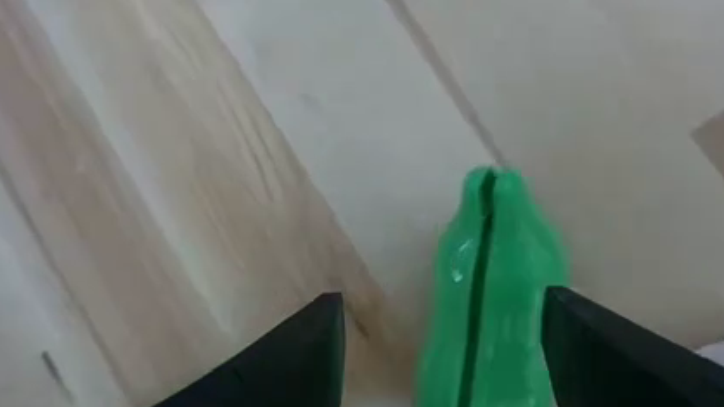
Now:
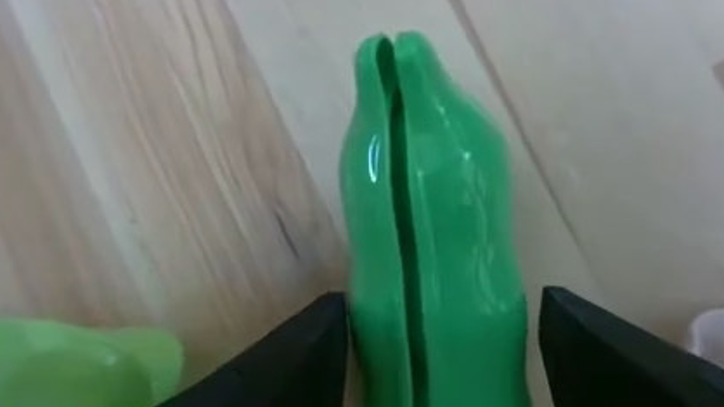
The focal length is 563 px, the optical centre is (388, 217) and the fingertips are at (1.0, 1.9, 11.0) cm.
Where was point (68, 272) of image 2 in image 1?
[192, 364]
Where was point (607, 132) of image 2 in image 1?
[603, 199]
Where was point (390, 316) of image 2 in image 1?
[449, 384]
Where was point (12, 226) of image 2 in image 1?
[145, 328]
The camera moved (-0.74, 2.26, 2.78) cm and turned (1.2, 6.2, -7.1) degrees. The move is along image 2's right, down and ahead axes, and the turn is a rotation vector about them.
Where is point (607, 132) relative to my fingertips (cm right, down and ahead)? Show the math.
Same point in image 1: (603, 199)
Lens distortion: small
Corrected for the turn = (603, 199) rotated by (-1.2, -6.2, 7.1) degrees = (536, 233)
Shift in y = 233 - 132 = 101 px
Pixels from centre = 233 - 217 = 16 px
Depth = (focal length * move down - pixels from centre * move ahead) / shift = (563 * 2.26 - 16 * 2.78) / 101 = (1272.38 - 44.48) / 101 = 1227.9 / 101 = 12.2 cm
Right of the camera = (x - centre x) * depth / focal length = (607 - 388) * 12.2 / 563 = 4.7 cm
Down from the camera = (y - centre y) * depth / focal length = (132 - 217) * 12.2 / 563 = -1.8 cm
Offset = (right, down, depth) - fingertips = (4.7, -1.8, 12.2) - (1.0, 1.9, 11.0) = (3.7, -3.7, 1.2) cm
Between the fingers? no
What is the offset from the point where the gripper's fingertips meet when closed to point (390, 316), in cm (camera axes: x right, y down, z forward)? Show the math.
Same point in image 1: (449, 384)
Lens distortion: small
Corrected for the turn = (449, 384) rotated by (-1.2, -6.2, 7.1) degrees = (366, 399)
Shift in y = 399 - 316 = 83 px
Pixels from centre = 399 - 217 = 182 px
Depth = (focal length * move down - pixels from centre * move ahead) / shift = (563 * 2.26 - 182 * 2.78) / 83 = (1272.38 - 505.96) / 83 = 766.42 / 83 = 9.2 cm
Right of the camera = (x - centre x) * depth / focal length = (390 - 388) * 9.2 / 563 = 0.0 cm
Down from the camera = (y - centre y) * depth / focal length = (316 - 217) * 9.2 / 563 = 1.6 cm
Offset = (right, down, depth) - fingertips = (0.0, 1.6, 9.2) - (1.0, 1.9, 11.0) = (-1.0, -0.3, -1.8) cm
Between the fingers? yes
